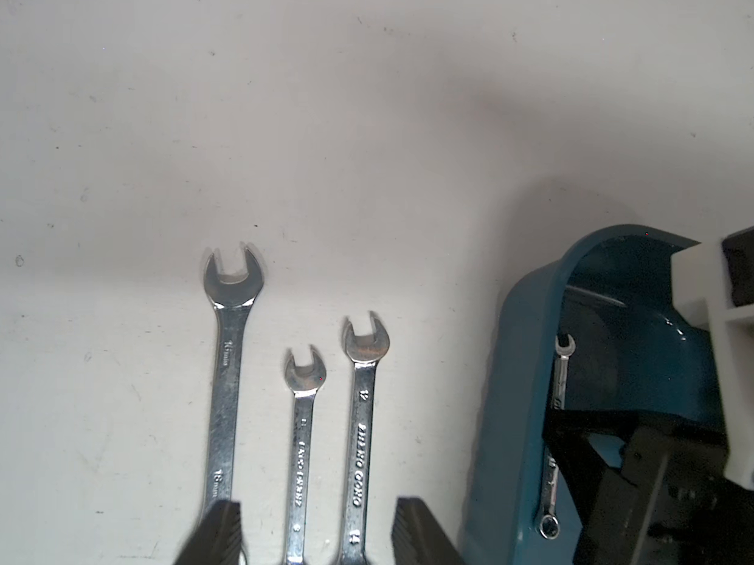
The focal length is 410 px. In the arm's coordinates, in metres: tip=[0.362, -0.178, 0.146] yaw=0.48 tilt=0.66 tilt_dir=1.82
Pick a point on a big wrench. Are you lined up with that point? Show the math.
Big wrench: pixel (231, 297)
Going straight down, the gripper lands at: (280, 424)
Error right in the picture ≈ -0.028 m
Error up in the picture ≈ 0.066 m
Picture right, in the arm's axes = (cos(yaw), sin(yaw)) = (cos(0.48), sin(0.48)) = (0.887, 0.462)
Picture up, in the arm's axes = (-sin(yaw), cos(yaw)) = (-0.462, 0.887)
Move = error right × picture right + error up × picture up = -0.028 × (0.887, 0.462) + 0.066 × (-0.462, 0.887) = (-0.055, 0.046) m
Target = tip + move = (0.362, -0.178) + (-0.055, 0.046) = (0.307, -0.132) m
Distance to move = √((-0.055)² + 0.046²) = 0.072 m
Lined up (within 0.02 m)? 0.072 ≥ 0.02, so no
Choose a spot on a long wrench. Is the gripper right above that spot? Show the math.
Long wrench: pixel (548, 520)
Going straight down, the gripper lands at: (280, 424)
Error right in the picture ≈ 0.140 m
Error up in the picture ≈ -0.047 m
Picture right, in the arm's axes = (cos(yaw), sin(yaw)) = (cos(0.48), sin(0.48)) = (0.887, 0.462)
Picture up, in the arm's axes = (-sin(yaw), cos(yaw)) = (-0.462, 0.887)
Move = error right × picture right + error up × picture up = 0.140 × (0.887, 0.462) + (-0.047) × (-0.462, 0.887) = (0.146, 0.023) m
Target = tip + move = (0.362, -0.178) + (0.146, 0.023) = (0.508, -0.155) m
Distance to move = √(0.146² + 0.023²) = 0.148 m
Lined up (within 0.02 m)? 0.148 ≥ 0.02, so no
